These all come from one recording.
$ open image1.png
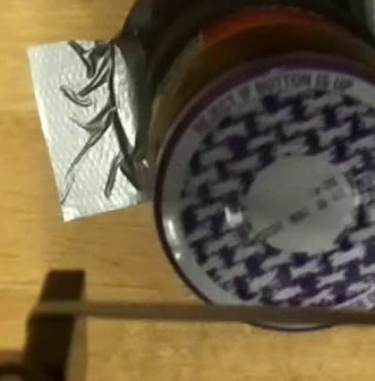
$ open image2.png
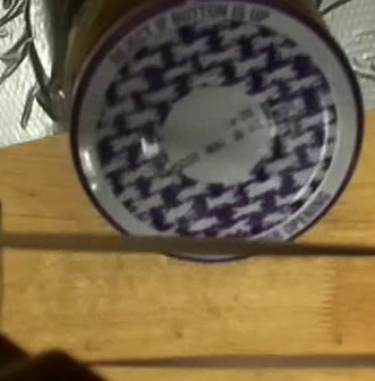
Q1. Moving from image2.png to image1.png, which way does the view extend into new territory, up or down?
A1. up

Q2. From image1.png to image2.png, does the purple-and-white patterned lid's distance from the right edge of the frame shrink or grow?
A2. grow

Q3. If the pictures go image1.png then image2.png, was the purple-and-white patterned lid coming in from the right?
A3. yes

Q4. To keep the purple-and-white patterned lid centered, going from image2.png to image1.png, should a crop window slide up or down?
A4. down

